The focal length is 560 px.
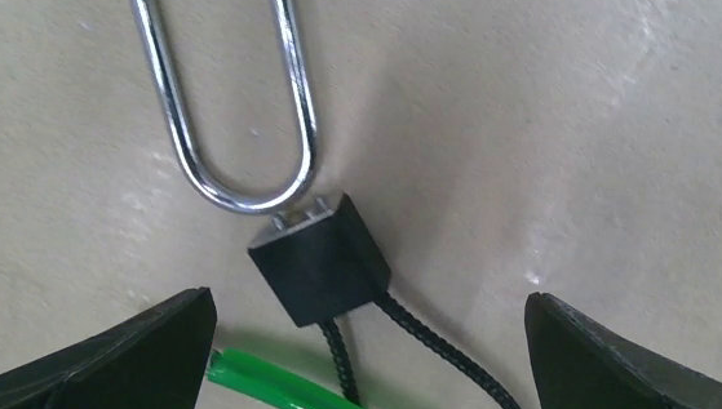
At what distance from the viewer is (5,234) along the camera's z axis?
19.3 centimetres

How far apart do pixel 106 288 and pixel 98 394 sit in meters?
0.11

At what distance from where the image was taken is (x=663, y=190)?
6.55 inches

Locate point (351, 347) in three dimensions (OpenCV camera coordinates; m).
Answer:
(-0.003, 0.050, 0.194)

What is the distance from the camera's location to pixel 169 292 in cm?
19.4

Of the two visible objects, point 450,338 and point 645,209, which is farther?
point 450,338

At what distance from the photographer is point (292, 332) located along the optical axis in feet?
0.64

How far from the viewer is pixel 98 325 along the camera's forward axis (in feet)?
0.66

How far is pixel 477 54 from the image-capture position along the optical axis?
0.16 metres

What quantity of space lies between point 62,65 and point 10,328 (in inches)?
3.87

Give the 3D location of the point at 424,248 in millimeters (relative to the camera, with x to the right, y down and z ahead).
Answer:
(21, 14, 180)

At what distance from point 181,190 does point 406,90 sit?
79mm

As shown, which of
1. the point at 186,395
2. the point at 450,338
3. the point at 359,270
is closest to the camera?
the point at 186,395

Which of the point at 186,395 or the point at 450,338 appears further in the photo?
the point at 450,338

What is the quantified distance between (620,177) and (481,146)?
0.146ft

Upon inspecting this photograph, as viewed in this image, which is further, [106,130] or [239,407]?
[239,407]

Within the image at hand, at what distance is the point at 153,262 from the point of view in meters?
0.19

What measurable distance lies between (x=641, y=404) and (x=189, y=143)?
0.472ft

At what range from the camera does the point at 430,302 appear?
186 mm

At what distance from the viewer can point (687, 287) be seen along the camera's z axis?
17.5 centimetres

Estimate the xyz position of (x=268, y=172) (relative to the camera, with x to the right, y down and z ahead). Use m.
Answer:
(-0.029, -0.010, 0.177)

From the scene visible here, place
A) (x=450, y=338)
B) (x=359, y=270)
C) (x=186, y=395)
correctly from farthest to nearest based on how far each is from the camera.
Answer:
1. (x=450, y=338)
2. (x=359, y=270)
3. (x=186, y=395)

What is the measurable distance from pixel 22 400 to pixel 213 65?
0.374 ft
